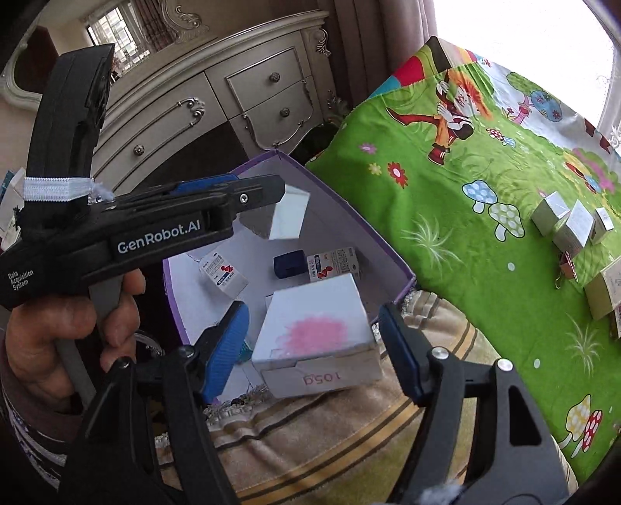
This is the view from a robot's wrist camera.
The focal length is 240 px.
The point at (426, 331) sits 0.162 metres from the camera.
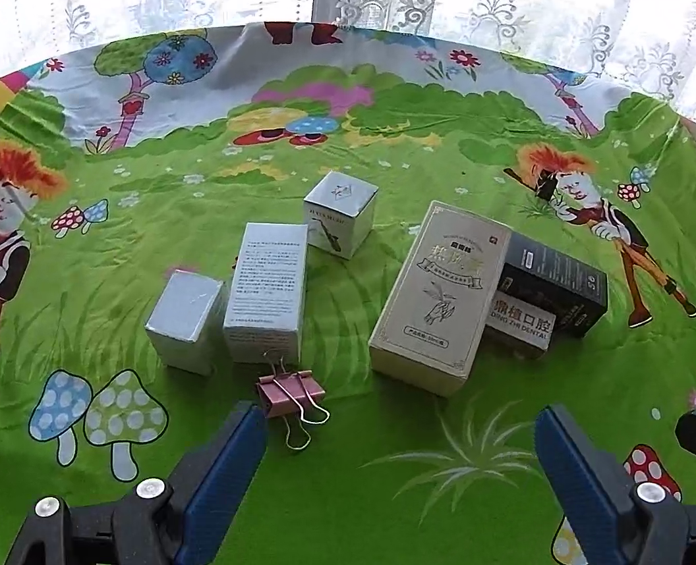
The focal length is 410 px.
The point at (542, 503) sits 0.189 metres from the camera.
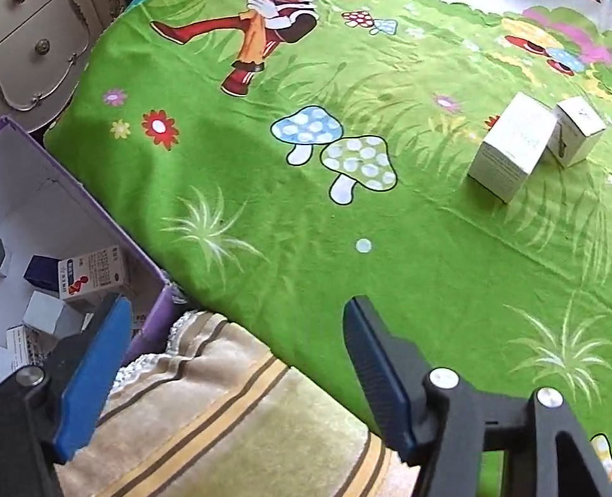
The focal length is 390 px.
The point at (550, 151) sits 0.288 metres from the camera.
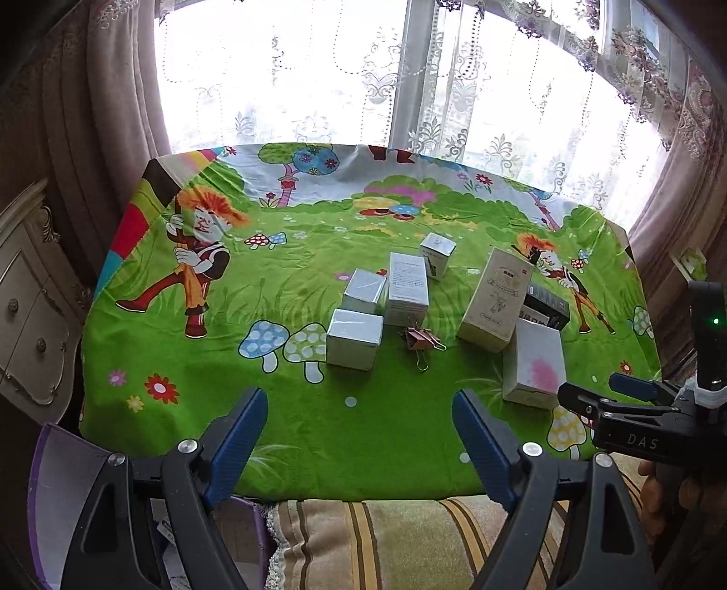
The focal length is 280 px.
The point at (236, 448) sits 0.078 metres from the camera.
